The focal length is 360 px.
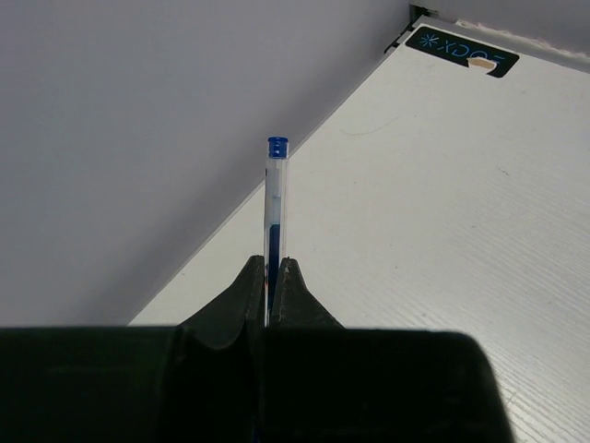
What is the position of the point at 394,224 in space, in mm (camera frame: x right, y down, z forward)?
(90, 0, 308)

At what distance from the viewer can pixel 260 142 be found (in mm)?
381

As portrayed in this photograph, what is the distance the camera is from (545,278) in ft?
0.848

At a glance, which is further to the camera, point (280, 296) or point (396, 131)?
point (396, 131)

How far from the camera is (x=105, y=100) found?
25.1cm

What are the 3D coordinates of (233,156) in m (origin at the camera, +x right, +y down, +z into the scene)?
(-0.055, -0.069, 0.367)

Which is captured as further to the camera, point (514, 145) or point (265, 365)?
point (514, 145)

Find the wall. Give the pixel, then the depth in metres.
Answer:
(139,138), 0.285 metres

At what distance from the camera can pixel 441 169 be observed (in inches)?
12.57

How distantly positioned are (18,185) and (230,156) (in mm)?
180

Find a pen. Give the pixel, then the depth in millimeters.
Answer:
(275,197), 146 millimeters

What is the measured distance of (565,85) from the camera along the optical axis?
1.062ft

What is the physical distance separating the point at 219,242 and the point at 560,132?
12.42 inches

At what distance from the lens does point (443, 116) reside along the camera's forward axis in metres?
0.343

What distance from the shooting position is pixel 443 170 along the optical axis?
31.8cm

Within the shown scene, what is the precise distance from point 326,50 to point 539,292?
0.296 metres

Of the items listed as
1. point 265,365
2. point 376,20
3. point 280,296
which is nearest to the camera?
point 265,365

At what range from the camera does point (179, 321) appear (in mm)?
322

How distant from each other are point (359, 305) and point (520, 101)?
0.787ft
